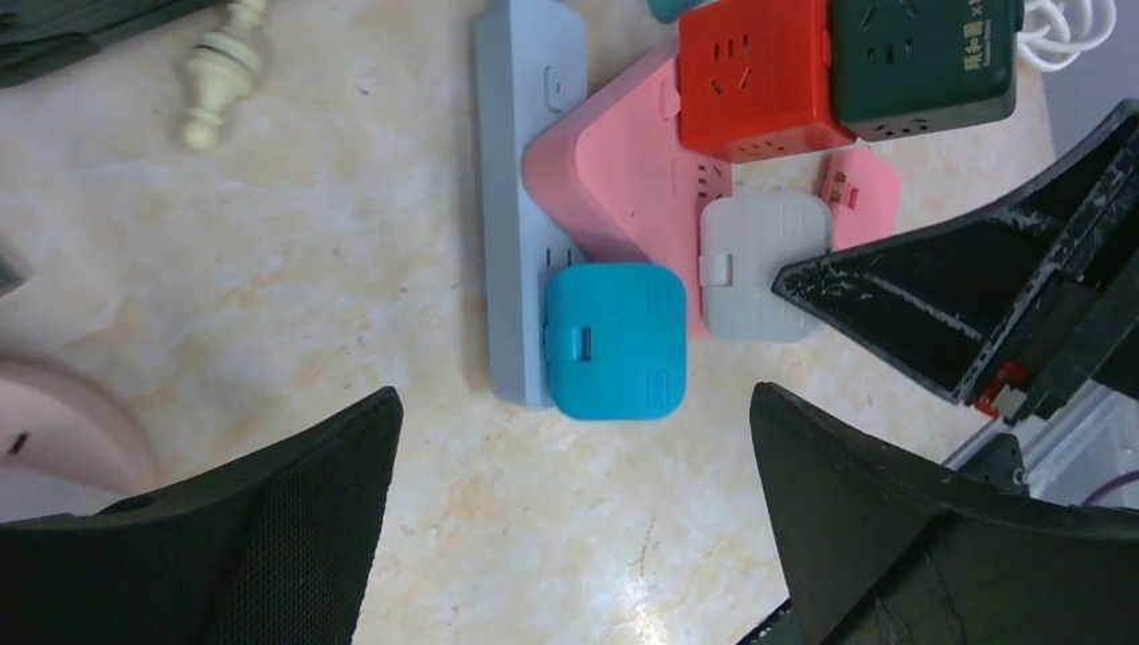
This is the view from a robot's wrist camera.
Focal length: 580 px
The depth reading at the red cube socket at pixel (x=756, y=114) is 23.3 cm.
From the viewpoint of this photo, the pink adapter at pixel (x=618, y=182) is 23.1 cm away.
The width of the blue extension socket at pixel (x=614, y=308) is 5.7 cm.
